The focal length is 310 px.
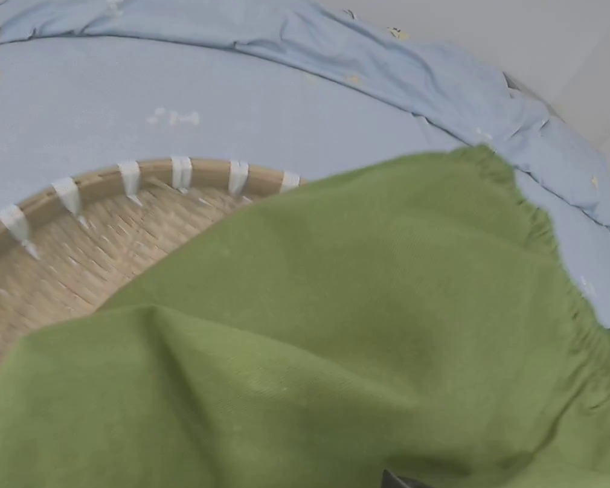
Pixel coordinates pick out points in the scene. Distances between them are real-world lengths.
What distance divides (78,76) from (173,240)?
327 mm

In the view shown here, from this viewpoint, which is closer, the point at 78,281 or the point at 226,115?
the point at 78,281

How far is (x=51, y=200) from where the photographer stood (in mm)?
113

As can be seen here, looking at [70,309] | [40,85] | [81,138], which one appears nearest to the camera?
[70,309]

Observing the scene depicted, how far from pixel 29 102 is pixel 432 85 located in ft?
1.806

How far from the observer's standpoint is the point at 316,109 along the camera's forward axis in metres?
0.382

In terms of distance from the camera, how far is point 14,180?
0.192 meters

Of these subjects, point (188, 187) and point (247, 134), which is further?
point (247, 134)

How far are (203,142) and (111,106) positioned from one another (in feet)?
0.372

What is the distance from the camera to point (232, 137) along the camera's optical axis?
295 millimetres

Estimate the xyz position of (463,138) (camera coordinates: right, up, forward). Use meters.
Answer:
(0.256, 0.177, 0.499)

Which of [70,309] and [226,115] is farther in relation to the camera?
[226,115]

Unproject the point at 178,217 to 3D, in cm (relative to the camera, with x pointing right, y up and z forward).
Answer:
(-6.3, 1.5, 15.2)

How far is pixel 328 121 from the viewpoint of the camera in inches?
14.63

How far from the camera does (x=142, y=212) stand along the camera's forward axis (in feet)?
0.472

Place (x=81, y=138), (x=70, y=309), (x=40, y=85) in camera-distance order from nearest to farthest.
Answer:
(x=70, y=309) < (x=81, y=138) < (x=40, y=85)

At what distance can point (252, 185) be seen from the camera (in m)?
0.160

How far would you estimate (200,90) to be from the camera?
339mm

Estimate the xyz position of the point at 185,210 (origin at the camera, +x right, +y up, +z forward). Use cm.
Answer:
(-5.9, 1.9, 15.2)

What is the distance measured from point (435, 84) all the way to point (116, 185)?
52.6cm

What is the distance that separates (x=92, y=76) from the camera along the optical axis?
31.3 centimetres

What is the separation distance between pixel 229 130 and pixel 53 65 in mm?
279

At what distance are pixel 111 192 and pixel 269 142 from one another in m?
0.196
